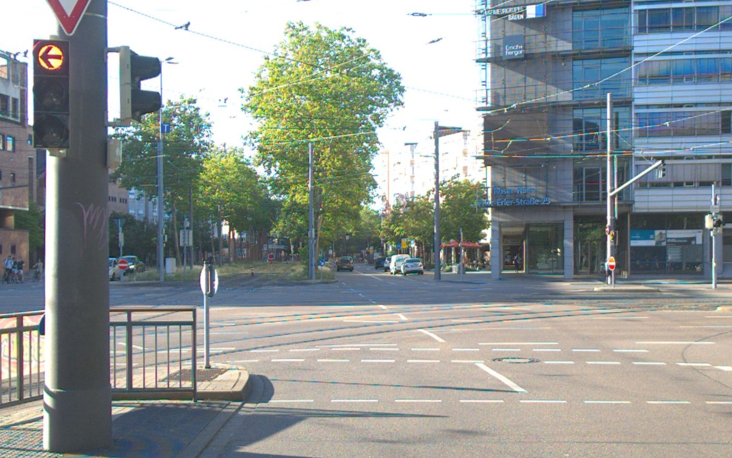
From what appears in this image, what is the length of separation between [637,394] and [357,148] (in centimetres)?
6630

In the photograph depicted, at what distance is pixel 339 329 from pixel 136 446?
1338cm

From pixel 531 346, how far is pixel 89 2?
35.7 feet

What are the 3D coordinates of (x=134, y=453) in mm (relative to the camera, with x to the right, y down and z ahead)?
(-1838, 1698, 7297)

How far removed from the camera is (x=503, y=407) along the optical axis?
31.1 ft

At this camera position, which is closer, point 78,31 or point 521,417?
point 78,31

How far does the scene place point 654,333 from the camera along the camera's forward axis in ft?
60.7

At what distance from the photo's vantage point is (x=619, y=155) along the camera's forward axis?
6174 centimetres

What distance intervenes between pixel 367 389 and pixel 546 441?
3.45 metres

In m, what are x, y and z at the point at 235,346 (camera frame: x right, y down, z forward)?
(-2.38, 2.05, 16.77)

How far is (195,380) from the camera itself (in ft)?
32.7

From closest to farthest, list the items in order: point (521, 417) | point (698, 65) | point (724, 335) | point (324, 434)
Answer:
point (324, 434), point (521, 417), point (724, 335), point (698, 65)

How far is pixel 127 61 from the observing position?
294 inches

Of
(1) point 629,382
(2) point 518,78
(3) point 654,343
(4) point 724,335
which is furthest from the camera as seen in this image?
(2) point 518,78

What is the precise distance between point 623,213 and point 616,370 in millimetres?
53861

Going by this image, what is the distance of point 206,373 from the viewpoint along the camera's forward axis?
37.9ft

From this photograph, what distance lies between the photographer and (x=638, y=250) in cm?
6207

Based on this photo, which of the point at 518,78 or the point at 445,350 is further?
the point at 518,78

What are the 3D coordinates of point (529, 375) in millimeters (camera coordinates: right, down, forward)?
(2210, 1881, 12209)

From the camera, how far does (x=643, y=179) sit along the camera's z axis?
59.9 m

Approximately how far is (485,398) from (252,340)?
28.6 feet

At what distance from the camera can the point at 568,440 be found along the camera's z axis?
25.7 feet

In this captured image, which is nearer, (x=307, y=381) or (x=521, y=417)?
(x=521, y=417)
